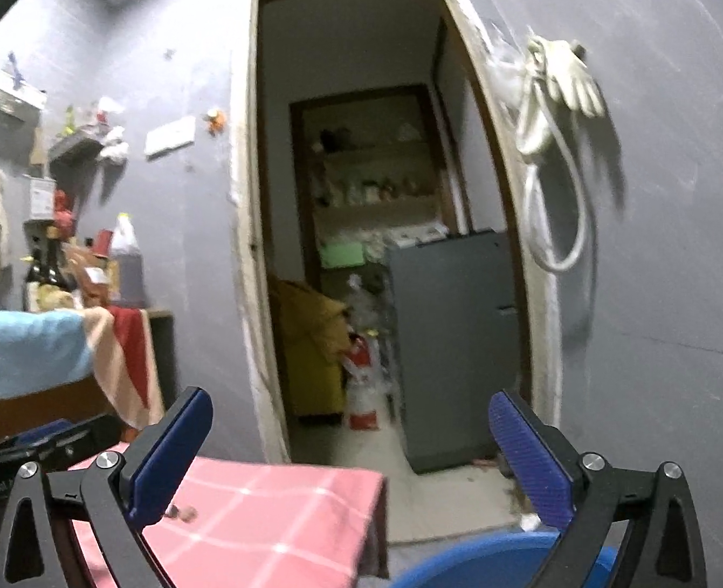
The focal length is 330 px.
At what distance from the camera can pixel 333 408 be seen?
1701mm

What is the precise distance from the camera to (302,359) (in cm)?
170.2

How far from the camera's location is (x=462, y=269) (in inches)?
43.31

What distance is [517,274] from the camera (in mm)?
830

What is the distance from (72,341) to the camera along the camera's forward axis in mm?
414

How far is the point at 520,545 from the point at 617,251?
0.59 m

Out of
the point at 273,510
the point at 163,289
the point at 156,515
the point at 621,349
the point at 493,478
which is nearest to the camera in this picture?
the point at 156,515

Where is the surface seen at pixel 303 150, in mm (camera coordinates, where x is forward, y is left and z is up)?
(2005, 370, 940)

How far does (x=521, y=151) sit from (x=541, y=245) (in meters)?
0.24

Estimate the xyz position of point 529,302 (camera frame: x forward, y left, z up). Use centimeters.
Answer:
(76.6, -42.6, -2.1)

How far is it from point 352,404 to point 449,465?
67.0cm

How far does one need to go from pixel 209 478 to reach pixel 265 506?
0.391 ft

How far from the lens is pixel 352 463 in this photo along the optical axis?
1.29 meters

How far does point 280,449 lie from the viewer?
778 mm

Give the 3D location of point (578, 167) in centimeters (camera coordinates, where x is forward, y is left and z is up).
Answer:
(62.7, -52.2, 30.0)

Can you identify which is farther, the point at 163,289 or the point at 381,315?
the point at 381,315

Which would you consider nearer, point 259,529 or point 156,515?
point 156,515

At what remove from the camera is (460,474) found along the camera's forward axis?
3.512 feet

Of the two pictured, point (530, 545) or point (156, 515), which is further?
point (530, 545)

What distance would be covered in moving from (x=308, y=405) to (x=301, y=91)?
2038mm

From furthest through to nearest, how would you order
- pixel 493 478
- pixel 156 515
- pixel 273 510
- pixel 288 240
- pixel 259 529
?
pixel 288 240
pixel 493 478
pixel 273 510
pixel 259 529
pixel 156 515

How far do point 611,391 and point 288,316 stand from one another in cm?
148.0

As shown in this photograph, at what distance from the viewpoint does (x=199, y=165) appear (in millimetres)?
772
